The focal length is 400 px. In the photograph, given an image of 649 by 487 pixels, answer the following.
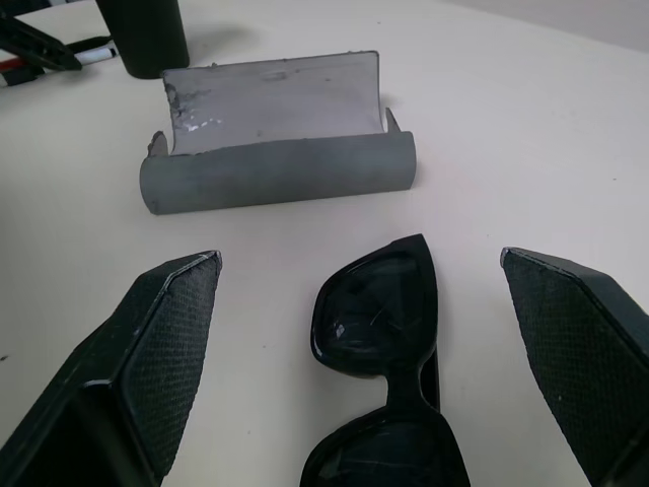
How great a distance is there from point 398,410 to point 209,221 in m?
0.14

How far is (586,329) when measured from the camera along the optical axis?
6.8 centimetres

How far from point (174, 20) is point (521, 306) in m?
0.38

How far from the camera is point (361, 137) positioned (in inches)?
8.37

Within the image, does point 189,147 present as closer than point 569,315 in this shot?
No

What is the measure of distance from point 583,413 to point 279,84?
9.95 inches

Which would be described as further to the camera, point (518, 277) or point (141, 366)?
point (518, 277)

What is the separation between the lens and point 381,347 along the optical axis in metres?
0.14

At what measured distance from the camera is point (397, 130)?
9.82 inches

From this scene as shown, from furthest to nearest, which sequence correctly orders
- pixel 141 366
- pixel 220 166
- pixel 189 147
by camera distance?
pixel 189 147
pixel 220 166
pixel 141 366

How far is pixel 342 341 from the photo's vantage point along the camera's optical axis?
0.14 meters

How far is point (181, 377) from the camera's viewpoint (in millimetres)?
74

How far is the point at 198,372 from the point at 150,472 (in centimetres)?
2.2

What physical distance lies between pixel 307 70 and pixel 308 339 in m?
0.18

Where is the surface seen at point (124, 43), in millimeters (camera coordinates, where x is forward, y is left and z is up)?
(338, 166, 169)

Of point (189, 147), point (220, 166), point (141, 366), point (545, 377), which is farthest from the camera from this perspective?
point (189, 147)

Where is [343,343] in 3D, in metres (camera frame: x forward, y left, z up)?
(0.142, -0.009, -0.036)

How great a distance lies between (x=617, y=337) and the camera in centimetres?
6.1

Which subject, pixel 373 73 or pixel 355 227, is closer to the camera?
pixel 355 227

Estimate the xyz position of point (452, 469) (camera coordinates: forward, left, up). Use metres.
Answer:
(0.107, -0.037, -0.062)

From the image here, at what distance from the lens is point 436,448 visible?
11.1cm

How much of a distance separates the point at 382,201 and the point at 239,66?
0.14 meters

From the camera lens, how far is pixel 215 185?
21.0 centimetres
